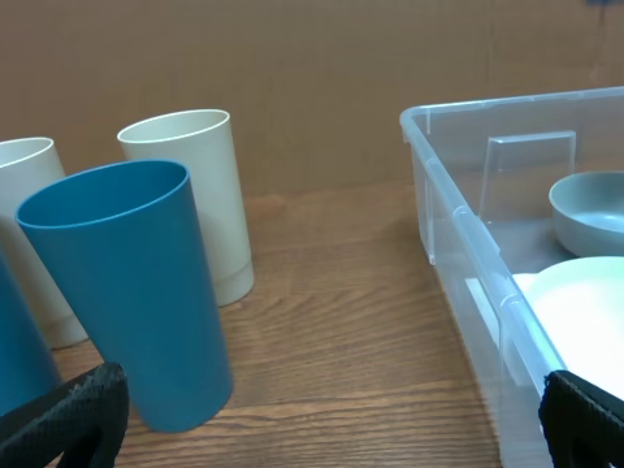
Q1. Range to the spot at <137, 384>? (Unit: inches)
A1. Approx. 10.5 inches

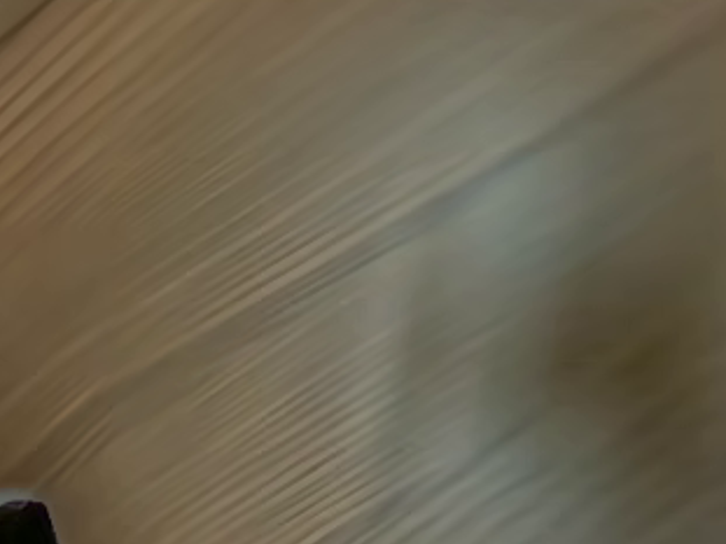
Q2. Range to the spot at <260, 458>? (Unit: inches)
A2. Approx. 12.3 inches

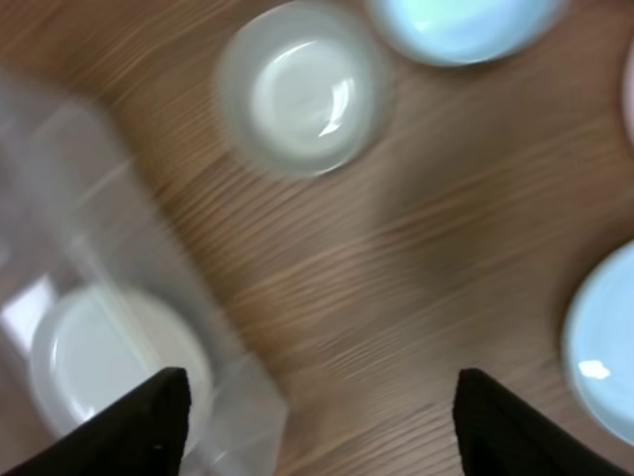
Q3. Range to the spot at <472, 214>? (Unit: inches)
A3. Approx. 13.5 inches

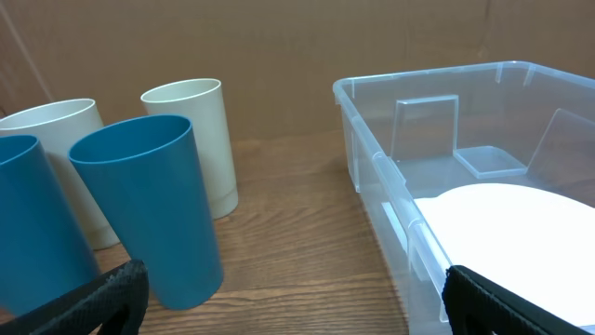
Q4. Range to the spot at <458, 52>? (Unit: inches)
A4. Approx. 22.1 inches

